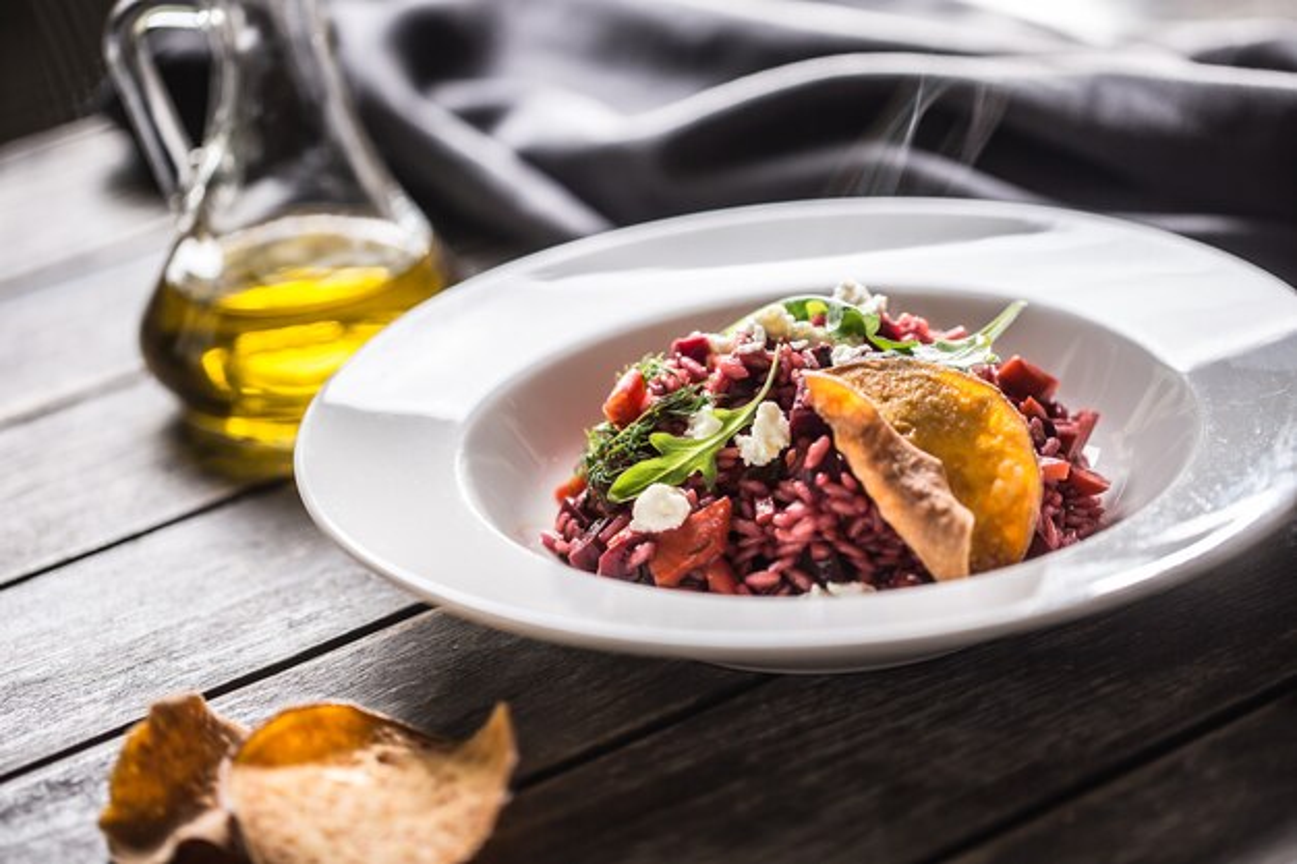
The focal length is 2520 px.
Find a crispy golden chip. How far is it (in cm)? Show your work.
Location: (964, 446)
Opposite edges: (891, 357), (1032, 533)
Size in pixels = sqrt((1032 - 891)^2 + (533 - 357)^2) = 226 px
Real size ≈ 5.6 cm
Distance = focal length * real size / size in pixels = 2520 * 5.6 / 226 = 62.4 cm
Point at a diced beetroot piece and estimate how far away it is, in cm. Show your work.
Location: (690, 543)
Opposite edges: (653, 581), (732, 504)
Size in pixels = sqrt((732 - 653)^2 + (581 - 504)^2) = 110 px
Real size ≈ 2.8 cm
Distance = focal length * real size / size in pixels = 2520 * 2.8 / 110 = 64.1 cm
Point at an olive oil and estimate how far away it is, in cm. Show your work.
Location: (276, 322)
Opposite edges: (177, 392), (402, 233)
Size in pixels = sqrt((402 - 177)^2 + (392 - 233)^2) = 276 px
Real size ≈ 9.0 cm
Distance = focal length * real size / size in pixels = 2520 * 9.0 / 276 = 82.2 cm
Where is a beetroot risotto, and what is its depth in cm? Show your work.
Location: (827, 456)
Opposite edges: (558, 490), (1088, 436)
Size in pixels = sqrt((1088 - 558)^2 + (490 - 436)^2) = 533 px
Real size ≈ 13.7 cm
Distance = focal length * real size / size in pixels = 2520 * 13.7 / 533 = 64.8 cm
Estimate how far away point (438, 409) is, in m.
0.728
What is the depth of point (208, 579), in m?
0.747
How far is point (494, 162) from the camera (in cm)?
97.2
